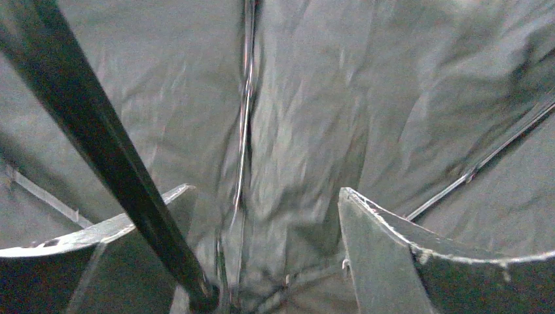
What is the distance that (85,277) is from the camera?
0.218 feet

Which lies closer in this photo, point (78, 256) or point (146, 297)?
point (78, 256)

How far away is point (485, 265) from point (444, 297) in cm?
1.6

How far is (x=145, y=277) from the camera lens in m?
0.10

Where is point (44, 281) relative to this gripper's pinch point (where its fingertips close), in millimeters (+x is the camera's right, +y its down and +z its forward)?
(-41, 7, -94)

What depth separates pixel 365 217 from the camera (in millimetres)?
108

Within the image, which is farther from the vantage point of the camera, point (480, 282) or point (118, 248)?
point (118, 248)

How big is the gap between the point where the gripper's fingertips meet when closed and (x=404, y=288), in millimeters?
86

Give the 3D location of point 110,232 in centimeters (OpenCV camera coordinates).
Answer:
(-4.9, 2.1, 8.3)

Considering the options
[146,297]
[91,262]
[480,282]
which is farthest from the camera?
[146,297]

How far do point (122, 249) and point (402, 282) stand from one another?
0.08 m

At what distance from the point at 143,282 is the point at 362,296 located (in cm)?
8.2

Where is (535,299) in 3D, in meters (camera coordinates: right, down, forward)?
(0.038, 0.020, 0.041)

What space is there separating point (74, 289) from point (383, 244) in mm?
84

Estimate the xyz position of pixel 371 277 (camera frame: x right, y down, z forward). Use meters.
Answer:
(0.034, 0.042, 0.101)

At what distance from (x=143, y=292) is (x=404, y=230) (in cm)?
8.8

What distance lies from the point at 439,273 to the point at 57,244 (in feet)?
0.30

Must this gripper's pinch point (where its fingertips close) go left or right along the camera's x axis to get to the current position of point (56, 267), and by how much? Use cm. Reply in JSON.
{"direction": "left", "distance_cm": 4.0}

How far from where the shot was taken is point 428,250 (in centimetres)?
6.7

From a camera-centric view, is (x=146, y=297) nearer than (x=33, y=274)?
No

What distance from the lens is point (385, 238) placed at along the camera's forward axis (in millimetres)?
88

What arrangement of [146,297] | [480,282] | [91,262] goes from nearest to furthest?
[480,282] → [91,262] → [146,297]

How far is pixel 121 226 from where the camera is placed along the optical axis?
8.9 centimetres

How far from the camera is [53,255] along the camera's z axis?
5.8 cm

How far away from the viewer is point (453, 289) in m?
0.05

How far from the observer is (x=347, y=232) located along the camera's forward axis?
0.14 meters
